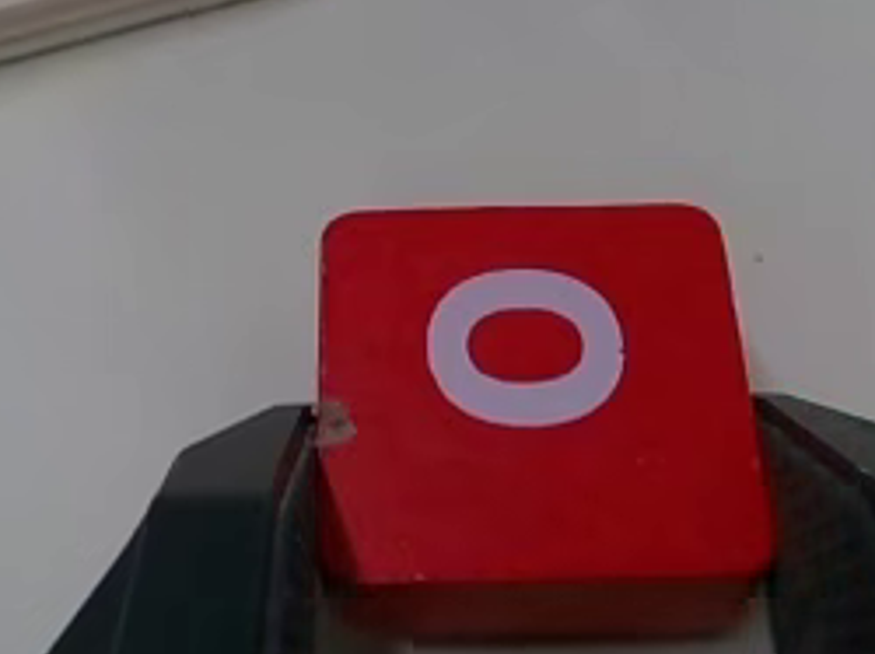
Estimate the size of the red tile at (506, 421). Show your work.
Real size ≈ 3.0 cm
Edges: (323, 421), (754, 421)
Apparent size = 754 - 323 = 431 px
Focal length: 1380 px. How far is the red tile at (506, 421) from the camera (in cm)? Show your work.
Depth = focal length * real size / apparent size = 1380 * 3.0 / 431 = 9.6 cm
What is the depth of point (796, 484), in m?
0.088
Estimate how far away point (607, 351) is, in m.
0.100
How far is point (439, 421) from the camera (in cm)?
9.7
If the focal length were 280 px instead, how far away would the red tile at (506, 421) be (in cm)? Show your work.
Depth = focal length * real size / apparent size = 280 * 3.0 / 431 = 1.9 cm
